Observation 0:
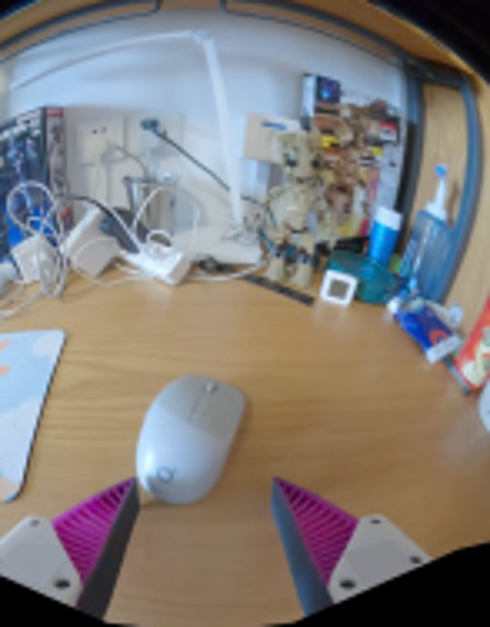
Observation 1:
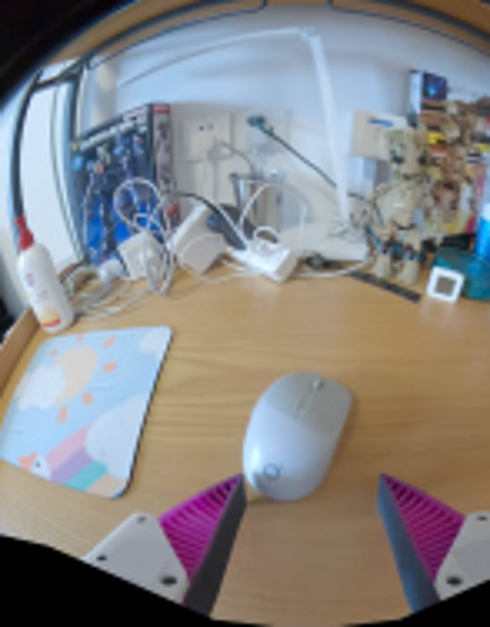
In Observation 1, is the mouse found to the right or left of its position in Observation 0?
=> right
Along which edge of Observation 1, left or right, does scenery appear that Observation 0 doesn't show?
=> left
